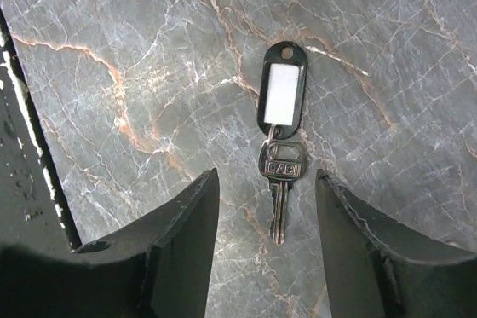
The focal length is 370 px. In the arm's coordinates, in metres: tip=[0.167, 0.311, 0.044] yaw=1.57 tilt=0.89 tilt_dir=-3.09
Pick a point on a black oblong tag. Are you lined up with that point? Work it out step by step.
Black oblong tag: pixel (286, 53)
Going straight down, the gripper lands at: (272, 169)
Offset right in the picture ≈ 0.007 m
Offset up in the picture ≈ 0.058 m
Picture right, in the arm's axes = (cos(yaw), sin(yaw)) = (cos(1.57), sin(1.57)) = (0.001, 1.000)
Picture up, in the arm's axes = (-sin(yaw), cos(yaw)) = (-1.000, 0.001)
Move = offset right × picture right + offset up × picture up = 0.007 × (0.001, 1.000) + 0.058 × (-1.000, 0.001) = (-0.058, 0.007) m
New position = tip + move = (0.167, 0.311) + (-0.058, 0.007) = (0.109, 0.318) m
Distance to move = √((-0.058)² + 0.007²) = 0.058 m
Lined up (within 0.02 m)? 0.058 ≥ 0.02, so no
